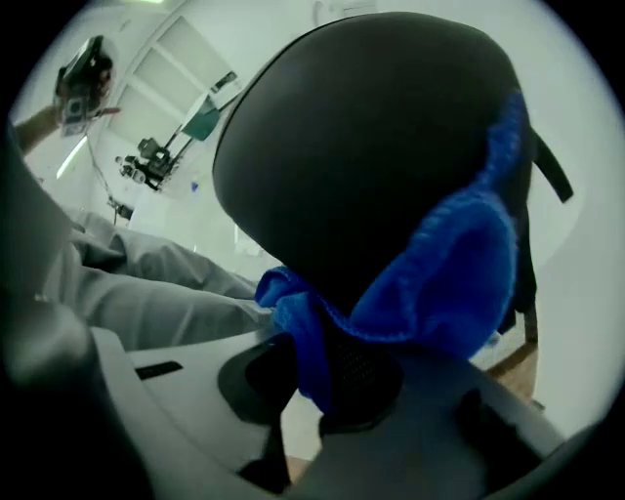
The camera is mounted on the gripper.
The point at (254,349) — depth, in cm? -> 6.6 centimeters
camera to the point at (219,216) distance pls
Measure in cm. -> 114.4 centimeters
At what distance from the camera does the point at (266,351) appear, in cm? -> 6.6 centimeters
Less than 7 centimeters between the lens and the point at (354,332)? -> No
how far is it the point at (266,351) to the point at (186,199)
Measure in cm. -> 243.2 centimeters
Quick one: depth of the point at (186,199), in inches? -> 61.9 inches
